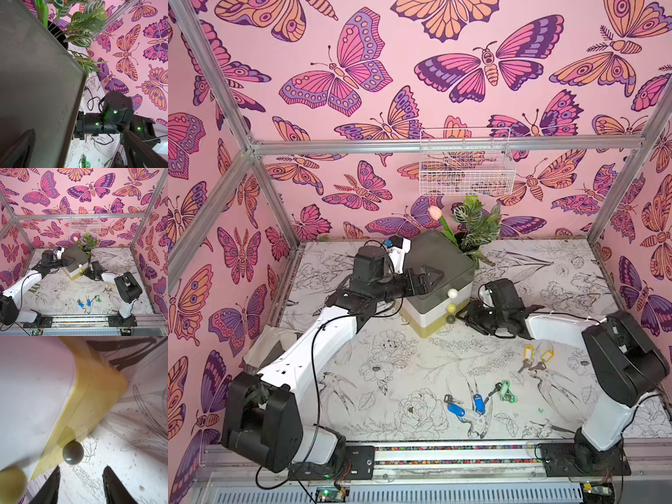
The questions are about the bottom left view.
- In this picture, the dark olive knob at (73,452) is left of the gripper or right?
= left
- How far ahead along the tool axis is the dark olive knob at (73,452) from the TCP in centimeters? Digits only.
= 2.3
